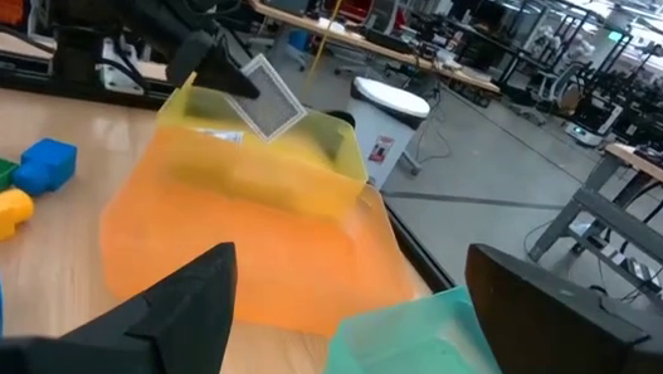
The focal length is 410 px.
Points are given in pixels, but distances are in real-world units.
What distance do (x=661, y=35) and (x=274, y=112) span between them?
5695mm

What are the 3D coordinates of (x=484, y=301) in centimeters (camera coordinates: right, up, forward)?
(3.7, -2.7, 9.8)

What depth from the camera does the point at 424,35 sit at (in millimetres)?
3109

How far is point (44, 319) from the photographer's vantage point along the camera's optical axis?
267 mm

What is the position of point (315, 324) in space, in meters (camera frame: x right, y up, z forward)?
(-0.014, -0.115, 0.339)

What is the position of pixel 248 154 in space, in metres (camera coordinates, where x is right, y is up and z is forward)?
(-0.092, 0.036, 0.448)

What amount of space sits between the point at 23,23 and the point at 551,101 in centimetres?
543.6

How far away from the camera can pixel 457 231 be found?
251.5 cm

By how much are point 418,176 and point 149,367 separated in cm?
299.7

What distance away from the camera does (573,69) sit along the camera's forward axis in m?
5.07

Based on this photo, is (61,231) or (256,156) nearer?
(61,231)

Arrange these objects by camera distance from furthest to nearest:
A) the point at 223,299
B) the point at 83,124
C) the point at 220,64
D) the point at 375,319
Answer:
the point at 83,124 > the point at 220,64 > the point at 375,319 > the point at 223,299

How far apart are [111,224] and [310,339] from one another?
181 millimetres

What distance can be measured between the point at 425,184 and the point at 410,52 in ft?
3.02

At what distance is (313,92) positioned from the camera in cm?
354.6

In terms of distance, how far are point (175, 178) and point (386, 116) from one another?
5.737 feet

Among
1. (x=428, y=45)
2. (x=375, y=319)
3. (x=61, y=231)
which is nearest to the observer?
(x=375, y=319)

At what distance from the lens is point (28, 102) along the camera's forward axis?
46.7cm

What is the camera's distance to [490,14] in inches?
202.23

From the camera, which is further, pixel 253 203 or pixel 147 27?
pixel 253 203

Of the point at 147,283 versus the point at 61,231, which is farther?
the point at 61,231

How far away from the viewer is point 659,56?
457.7 cm

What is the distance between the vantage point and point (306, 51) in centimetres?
419.5
